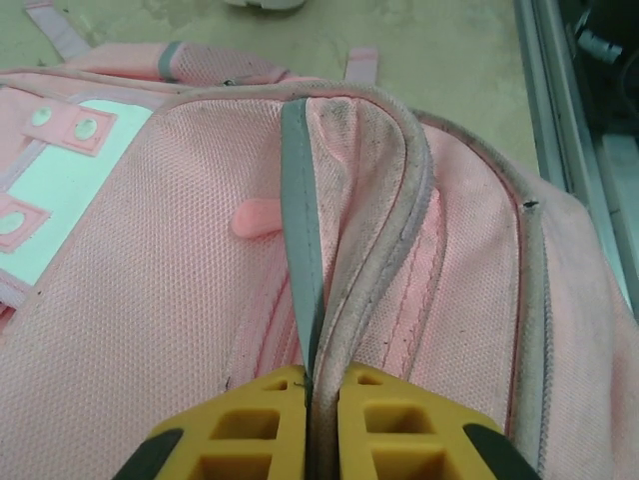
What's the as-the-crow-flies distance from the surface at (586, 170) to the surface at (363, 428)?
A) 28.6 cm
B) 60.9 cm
A

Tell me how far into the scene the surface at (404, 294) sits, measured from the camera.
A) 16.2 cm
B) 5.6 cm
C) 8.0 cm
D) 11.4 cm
D

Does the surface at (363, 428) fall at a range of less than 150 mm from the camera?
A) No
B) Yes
B

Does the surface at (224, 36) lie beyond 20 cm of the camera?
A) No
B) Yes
B

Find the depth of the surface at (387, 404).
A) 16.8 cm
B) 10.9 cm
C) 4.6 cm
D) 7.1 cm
D

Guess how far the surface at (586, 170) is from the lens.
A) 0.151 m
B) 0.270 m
B

